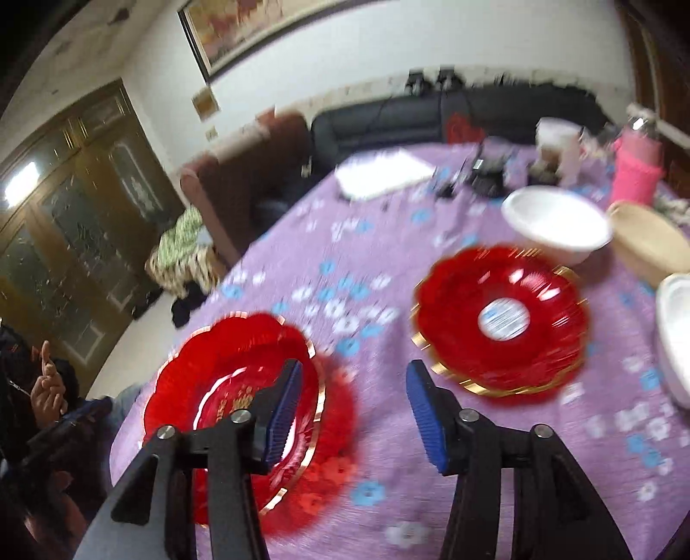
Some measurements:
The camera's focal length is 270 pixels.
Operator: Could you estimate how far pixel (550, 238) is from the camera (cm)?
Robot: 25.0 cm
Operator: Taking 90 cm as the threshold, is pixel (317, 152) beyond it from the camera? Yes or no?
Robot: yes
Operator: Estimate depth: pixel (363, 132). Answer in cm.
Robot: 129.3 cm
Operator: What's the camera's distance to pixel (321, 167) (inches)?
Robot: 58.0 in
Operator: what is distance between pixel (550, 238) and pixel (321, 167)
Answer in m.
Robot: 1.472 m
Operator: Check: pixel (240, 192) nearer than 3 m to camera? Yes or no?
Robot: yes
